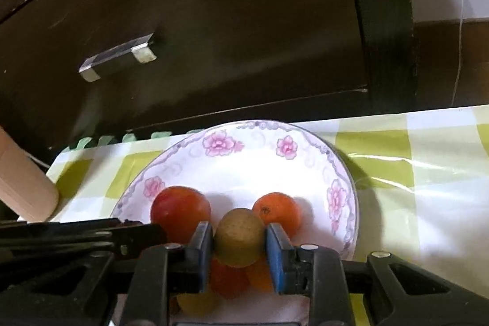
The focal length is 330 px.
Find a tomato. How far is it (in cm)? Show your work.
Pixel: (276, 207)
Edge pixels: (257, 200), (301, 222)
Size in pixels = sqrt((301 - 257)^2 + (222 - 200)^2) = 49 px
Real size: about 3.1 cm
Distance = focal length * real size / size in pixels = 330 * 3.1 / 49 = 20.9 cm
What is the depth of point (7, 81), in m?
0.362
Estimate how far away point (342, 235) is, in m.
0.175
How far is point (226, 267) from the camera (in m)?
0.186
